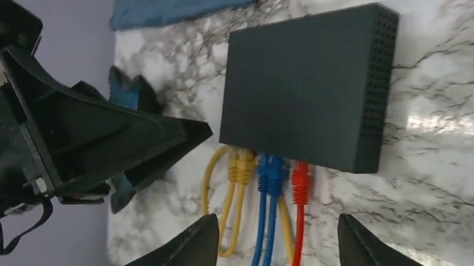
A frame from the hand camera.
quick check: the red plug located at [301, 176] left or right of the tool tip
right
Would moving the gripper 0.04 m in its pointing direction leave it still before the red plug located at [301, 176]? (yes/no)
yes
